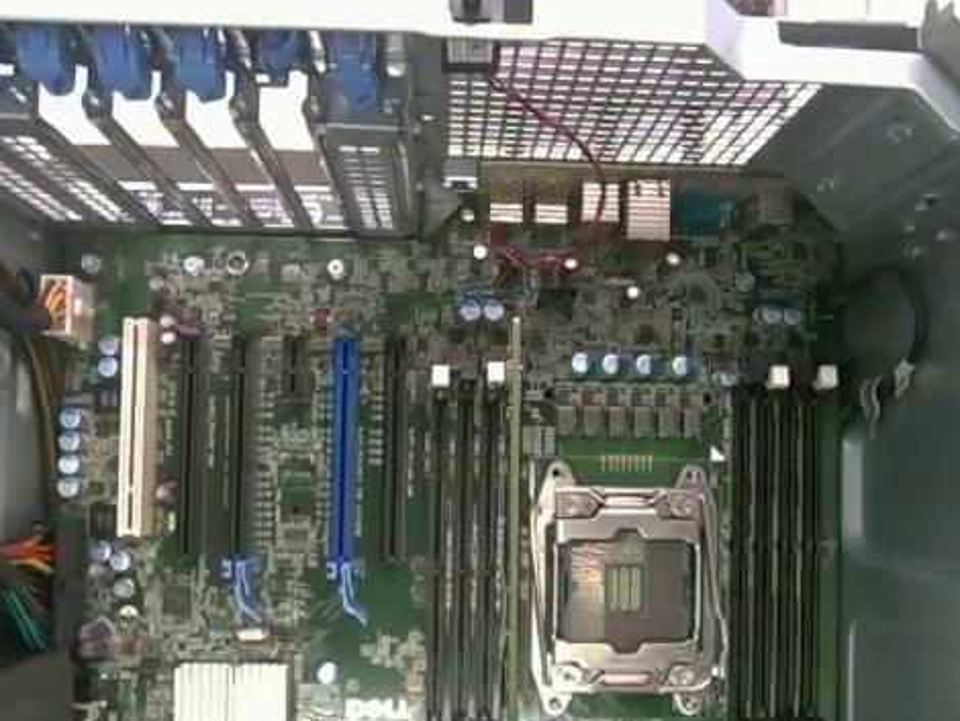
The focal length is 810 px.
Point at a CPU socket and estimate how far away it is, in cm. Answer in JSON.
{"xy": [626, 581], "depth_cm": 32.8}
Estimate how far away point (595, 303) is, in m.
0.334
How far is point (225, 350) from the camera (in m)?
0.328
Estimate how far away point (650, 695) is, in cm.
33.0
